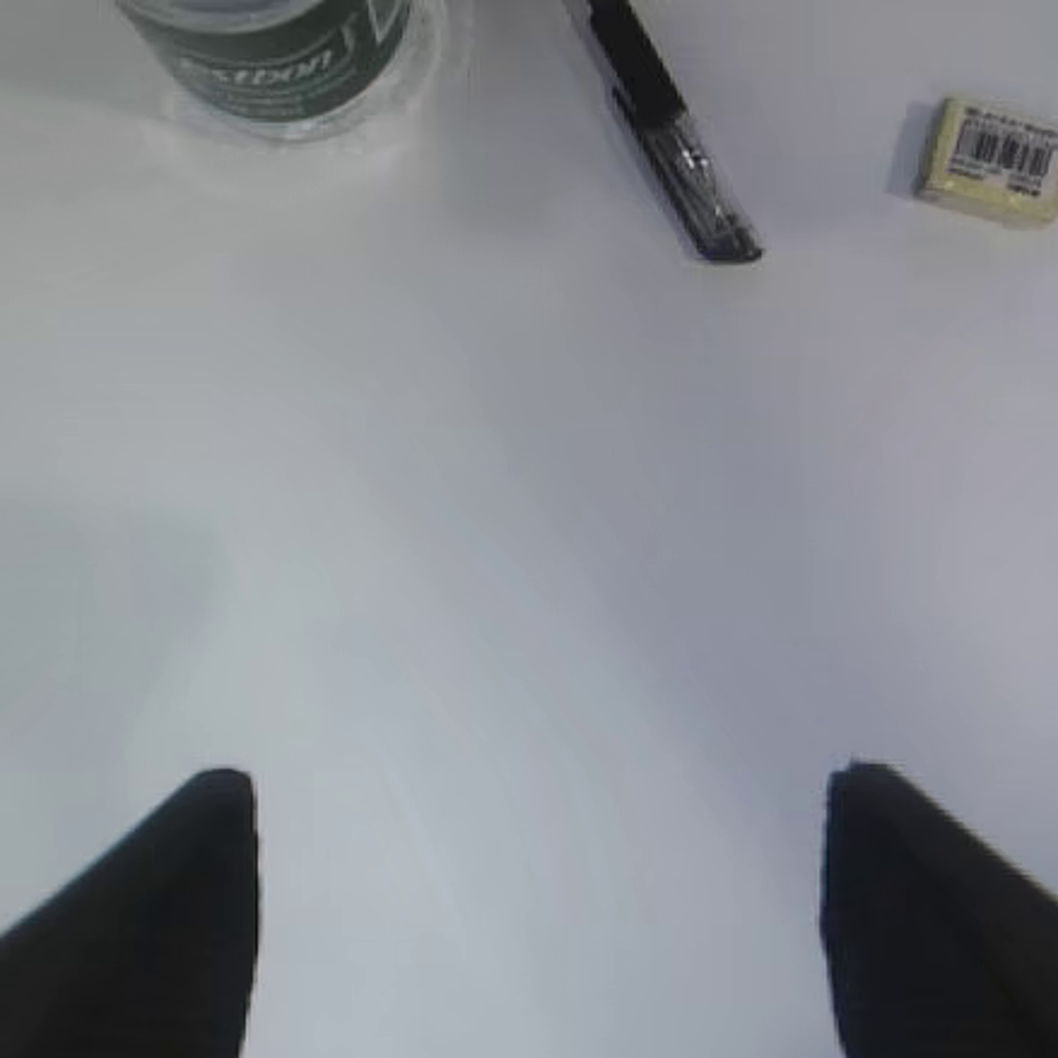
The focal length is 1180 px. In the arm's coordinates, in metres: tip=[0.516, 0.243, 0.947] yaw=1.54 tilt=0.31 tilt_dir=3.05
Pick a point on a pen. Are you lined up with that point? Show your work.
Pen: pixel (647, 95)
Going straight down, the gripper lands at: (518, 627)
Error right in the image ≈ 0.028 m
Error up in the image ≈ 0.126 m
Image right, in the arm's axes = (cos(yaw), sin(yaw)) = (cos(1.54), sin(1.54)) = (0.031, 1.000)
Image up, in the arm's axes = (-sin(yaw), cos(yaw)) = (-1.000, 0.031)
Move = error right × image right + error up × image up = 0.028 × (0.031, 1.000) + 0.126 × (-1.000, 0.031) = (-0.125, 0.032) m
Target = tip + move = (0.516, 0.243) + (-0.125, 0.032) = (0.391, 0.275) m
Length of the move = √((-0.125)² + 0.032²) = 0.129 m
Lined up (within 0.02 m)? 0.129 ≥ 0.02, so no
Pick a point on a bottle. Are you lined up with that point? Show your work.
Bottle: pixel (297, 71)
Going straight down, the gripper lands at: (518, 627)
Error right in the image ≈ -0.045 m
Error up in the image ≈ 0.114 m
Image right, in the arm's axes = (cos(yaw), sin(yaw)) = (cos(1.54), sin(1.54)) = (0.031, 1.000)
Image up, in the arm's axes = (-sin(yaw), cos(yaw)) = (-1.000, 0.031)
Move = error right × image right + error up × image up = -0.045 × (0.031, 1.000) + 0.114 × (-1.000, 0.031) = (-0.115, -0.041) m
Target = tip + move = (0.516, 0.243) + (-0.115, -0.041) = (0.401, 0.202) m
Length of the move = √((-0.115)² + (-0.041)²) = 0.122 m
Lined up (within 0.02 m)? 0.122 ≥ 0.02, so no
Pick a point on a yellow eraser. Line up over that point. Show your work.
Yellow eraser: pixel (998, 162)
Going straight down, the gripper lands at: (518, 627)
Error right in the image ≈ 0.112 m
Error up in the image ≈ 0.111 m
Image right, in the arm's axes = (cos(yaw), sin(yaw)) = (cos(1.54), sin(1.54)) = (0.031, 1.000)
Image up, in the arm's axes = (-sin(yaw), cos(yaw)) = (-1.000, 0.031)
Move = error right × image right + error up × image up = 0.112 × (0.031, 1.000) + 0.111 × (-1.000, 0.031) = (-0.108, 0.115) m
Target = tip + move = (0.516, 0.243) + (-0.108, 0.115) = (0.408, 0.358) m
Length of the move = √((-0.108)² + 0.115²) = 0.158 m
Lined up already (within 0.02 m)? 0.158 ≥ 0.02, so no
